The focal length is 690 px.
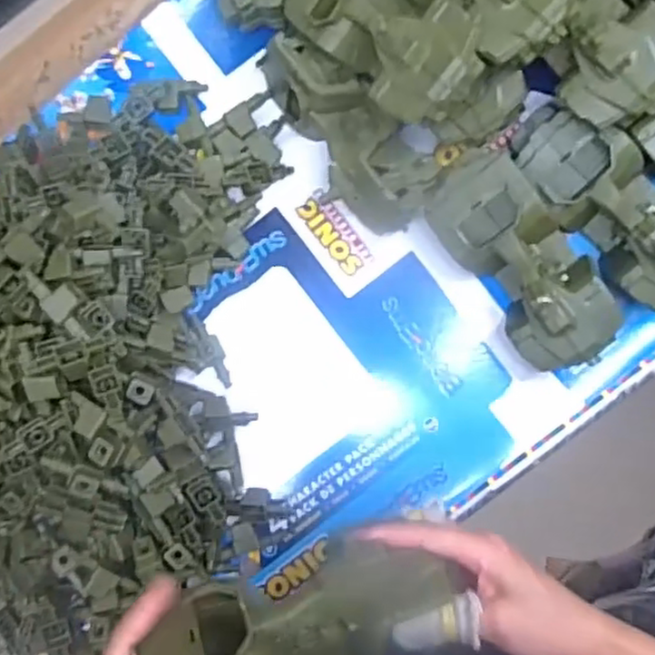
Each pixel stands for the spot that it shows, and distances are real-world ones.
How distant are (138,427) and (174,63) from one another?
326 millimetres

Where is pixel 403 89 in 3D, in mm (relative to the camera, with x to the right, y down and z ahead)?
(52, -164, 504)

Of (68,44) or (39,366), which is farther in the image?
(68,44)

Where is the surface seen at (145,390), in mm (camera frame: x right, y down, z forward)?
(-142, 50, 532)

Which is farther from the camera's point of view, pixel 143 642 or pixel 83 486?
pixel 83 486

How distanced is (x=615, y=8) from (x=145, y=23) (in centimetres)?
38.2

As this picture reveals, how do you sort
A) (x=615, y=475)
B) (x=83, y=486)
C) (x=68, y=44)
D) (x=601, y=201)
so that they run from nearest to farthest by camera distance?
(x=83, y=486) < (x=601, y=201) < (x=68, y=44) < (x=615, y=475)

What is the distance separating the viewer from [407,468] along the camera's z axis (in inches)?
23.11

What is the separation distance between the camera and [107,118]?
61.5 centimetres

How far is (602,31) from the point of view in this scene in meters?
0.503

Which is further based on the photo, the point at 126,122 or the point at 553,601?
the point at 126,122

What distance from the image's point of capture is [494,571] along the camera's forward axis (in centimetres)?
37.2

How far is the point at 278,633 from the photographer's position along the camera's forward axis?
36.8cm

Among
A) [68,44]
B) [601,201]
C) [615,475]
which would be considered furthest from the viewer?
[615,475]

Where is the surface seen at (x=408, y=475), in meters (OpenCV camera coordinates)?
(0.068, 0.127, 0.586)

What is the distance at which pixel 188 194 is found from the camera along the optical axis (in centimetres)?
55.9

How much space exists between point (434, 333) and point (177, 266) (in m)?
0.225

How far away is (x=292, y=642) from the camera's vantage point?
1.235 feet

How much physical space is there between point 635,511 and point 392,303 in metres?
1.015

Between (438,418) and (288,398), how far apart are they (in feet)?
1.577

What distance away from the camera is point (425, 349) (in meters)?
0.604

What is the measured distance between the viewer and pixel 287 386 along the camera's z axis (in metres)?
1.059

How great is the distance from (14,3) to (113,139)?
160 mm
